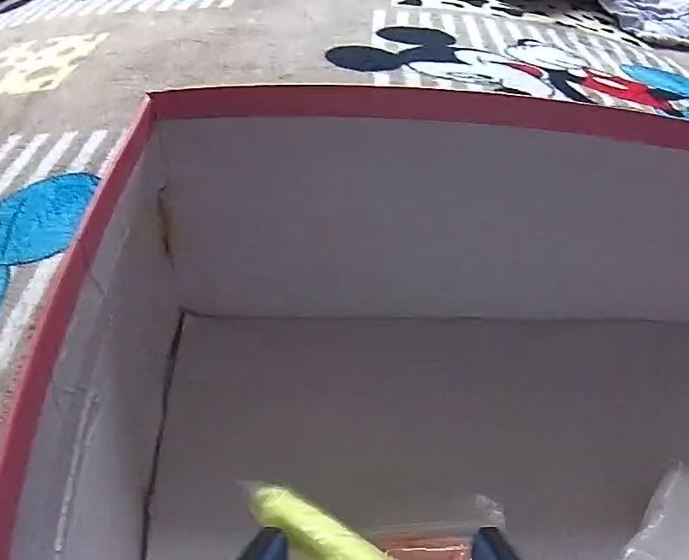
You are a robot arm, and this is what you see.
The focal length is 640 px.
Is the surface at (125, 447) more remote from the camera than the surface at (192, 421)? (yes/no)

No.

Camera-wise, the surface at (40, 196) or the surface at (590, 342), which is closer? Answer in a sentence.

The nearer one is the surface at (590, 342).

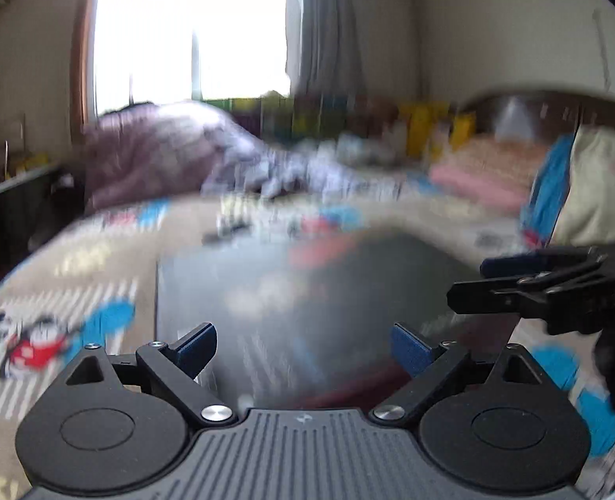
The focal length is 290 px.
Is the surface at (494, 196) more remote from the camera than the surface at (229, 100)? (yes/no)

No.

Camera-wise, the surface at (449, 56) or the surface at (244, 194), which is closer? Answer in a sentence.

The nearer one is the surface at (244, 194).

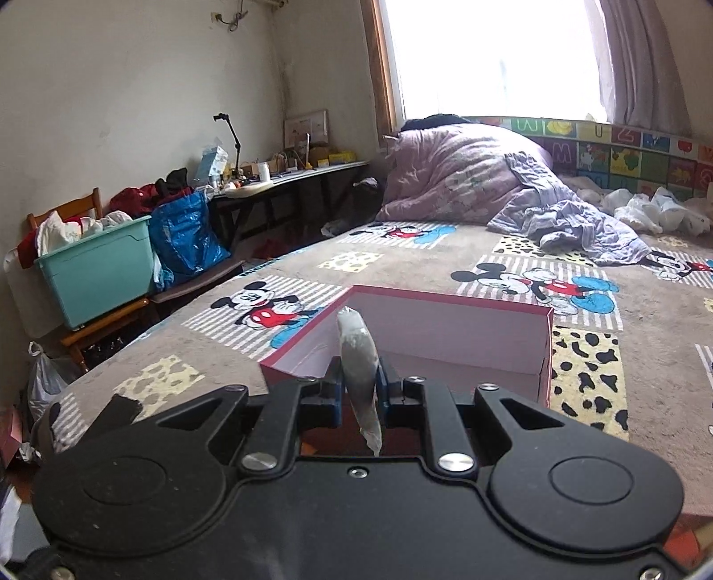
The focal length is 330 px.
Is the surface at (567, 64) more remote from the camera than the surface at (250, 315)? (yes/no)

Yes.

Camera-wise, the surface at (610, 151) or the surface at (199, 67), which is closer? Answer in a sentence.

The nearer one is the surface at (610, 151).

